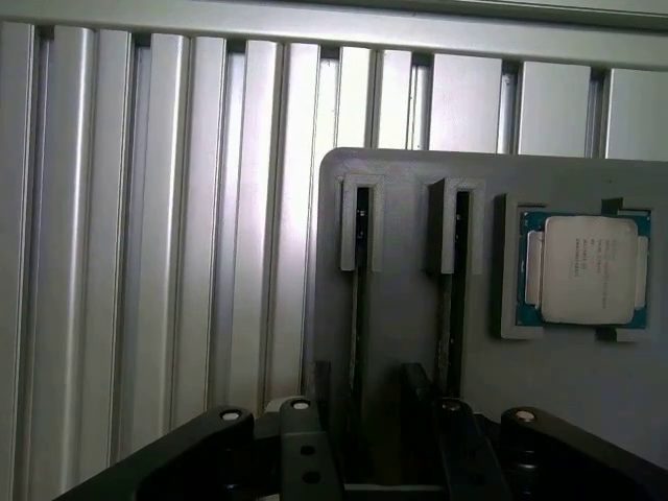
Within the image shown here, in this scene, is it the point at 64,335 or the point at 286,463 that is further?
the point at 64,335

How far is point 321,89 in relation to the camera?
0.594ft

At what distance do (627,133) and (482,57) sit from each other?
0.240 feet

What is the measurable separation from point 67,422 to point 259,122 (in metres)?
0.156

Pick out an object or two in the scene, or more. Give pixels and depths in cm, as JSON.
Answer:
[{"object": "ram", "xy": [359, 303], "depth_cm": 17.1}, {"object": "processor chip", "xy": [585, 269], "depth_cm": 15.9}, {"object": "grey holder", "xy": [407, 209], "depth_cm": 17.0}]

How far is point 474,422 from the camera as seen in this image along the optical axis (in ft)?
0.326

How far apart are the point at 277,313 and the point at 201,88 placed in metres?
0.104

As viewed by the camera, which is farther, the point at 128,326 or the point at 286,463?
the point at 128,326

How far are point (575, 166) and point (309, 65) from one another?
12.2cm

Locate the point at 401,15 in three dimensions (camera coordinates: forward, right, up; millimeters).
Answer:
(181, 30, 107)

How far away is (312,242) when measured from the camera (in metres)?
0.180

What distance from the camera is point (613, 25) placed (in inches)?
7.21

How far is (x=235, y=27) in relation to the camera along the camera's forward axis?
0.176 meters

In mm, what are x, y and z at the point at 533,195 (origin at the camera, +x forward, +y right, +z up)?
(170, 83, 25)

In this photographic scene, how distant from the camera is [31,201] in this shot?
17.7 cm

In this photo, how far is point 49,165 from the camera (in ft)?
0.579

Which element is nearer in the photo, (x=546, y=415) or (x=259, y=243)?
(x=546, y=415)

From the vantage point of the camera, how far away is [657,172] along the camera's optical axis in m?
0.174
